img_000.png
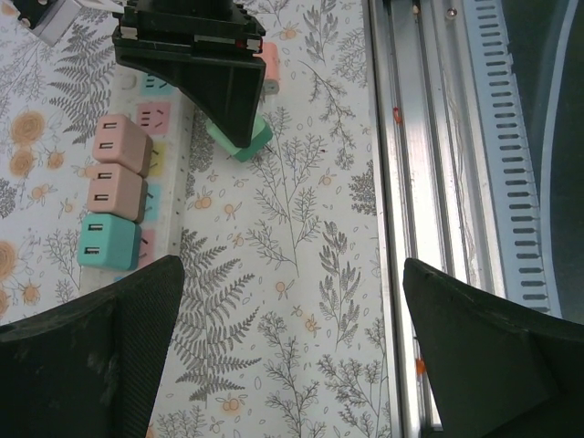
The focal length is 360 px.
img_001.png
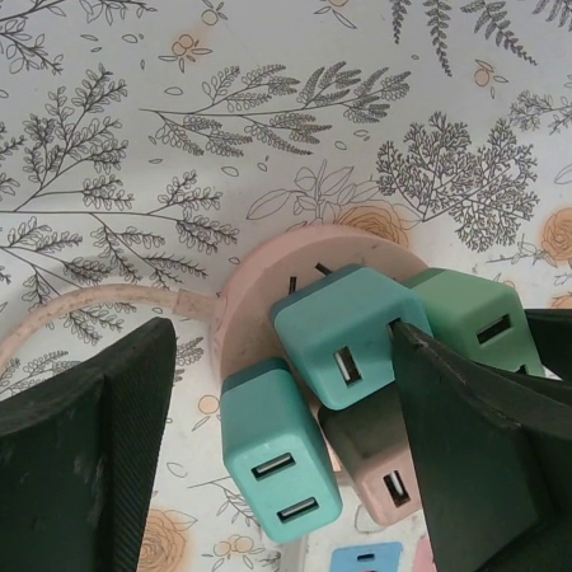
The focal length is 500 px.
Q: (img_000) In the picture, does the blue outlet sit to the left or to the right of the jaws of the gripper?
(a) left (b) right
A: a
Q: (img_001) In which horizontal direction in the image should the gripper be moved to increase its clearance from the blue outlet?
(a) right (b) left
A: b
